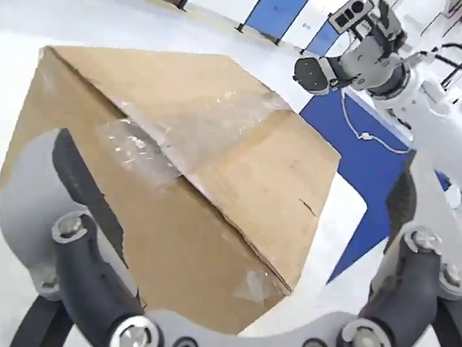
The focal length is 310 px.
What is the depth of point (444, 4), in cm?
752.8
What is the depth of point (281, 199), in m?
0.26
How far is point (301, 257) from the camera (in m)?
0.22
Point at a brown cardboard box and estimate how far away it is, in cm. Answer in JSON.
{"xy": [218, 200], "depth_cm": 20.4}
